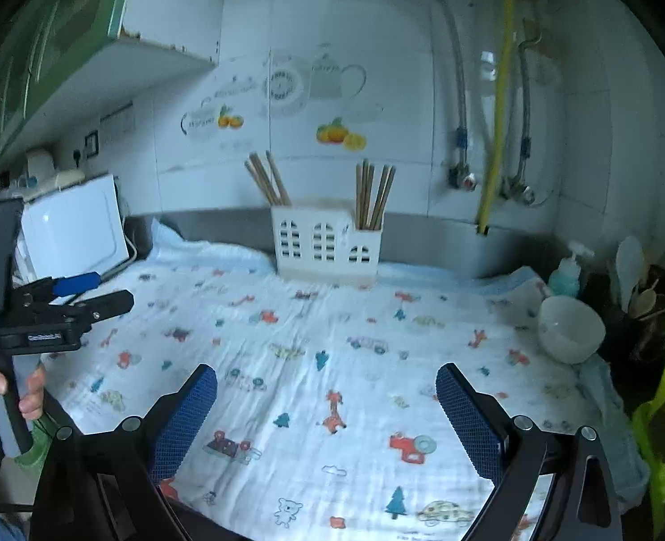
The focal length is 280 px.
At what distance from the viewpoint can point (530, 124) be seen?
1.306 ft

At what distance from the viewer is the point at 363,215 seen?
0.425m

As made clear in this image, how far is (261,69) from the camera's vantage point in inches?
17.76

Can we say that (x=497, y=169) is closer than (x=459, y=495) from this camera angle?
No

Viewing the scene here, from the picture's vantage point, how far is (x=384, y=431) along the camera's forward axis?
9.19 inches

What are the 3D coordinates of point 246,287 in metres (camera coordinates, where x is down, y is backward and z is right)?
(0.031, -0.487, -0.158)

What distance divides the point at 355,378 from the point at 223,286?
31.4 centimetres

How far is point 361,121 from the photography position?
48.0cm

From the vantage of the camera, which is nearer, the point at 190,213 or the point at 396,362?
the point at 396,362

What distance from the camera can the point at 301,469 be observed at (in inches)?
7.66

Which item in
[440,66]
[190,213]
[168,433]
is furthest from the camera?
[190,213]

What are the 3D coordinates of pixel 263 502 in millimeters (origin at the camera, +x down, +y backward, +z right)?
(190, -160, -56)

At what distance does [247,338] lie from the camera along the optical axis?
359 mm

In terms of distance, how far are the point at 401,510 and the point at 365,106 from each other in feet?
1.974

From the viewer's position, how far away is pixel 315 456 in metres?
0.208

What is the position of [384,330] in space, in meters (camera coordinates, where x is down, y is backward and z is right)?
(0.085, -0.380, 0.074)

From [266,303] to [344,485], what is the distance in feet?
1.037

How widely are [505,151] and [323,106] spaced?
1.233ft

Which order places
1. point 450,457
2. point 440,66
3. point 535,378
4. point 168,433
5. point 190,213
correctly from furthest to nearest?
point 190,213, point 440,66, point 535,378, point 450,457, point 168,433

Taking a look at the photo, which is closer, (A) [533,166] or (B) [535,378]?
(B) [535,378]

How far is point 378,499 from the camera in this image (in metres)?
0.167

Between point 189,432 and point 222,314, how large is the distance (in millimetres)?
357

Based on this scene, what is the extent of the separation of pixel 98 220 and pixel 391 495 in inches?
30.49
